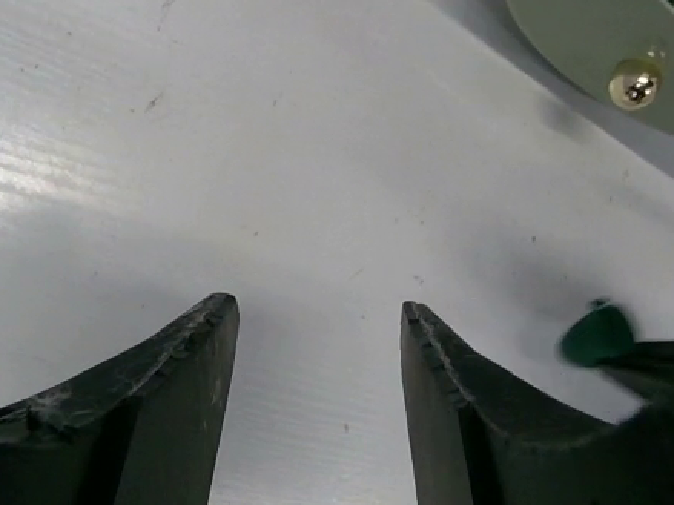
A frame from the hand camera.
How far off is the surface at (x=46, y=106) from whoever took this picture?

Roughly 216 millimetres

Estimate how far from the lens the drawer at (x=570, y=9) is.

Roughly 255 millimetres

How far is the surface at (x=220, y=475) from where the picture was taken?

Roughly 250 millimetres

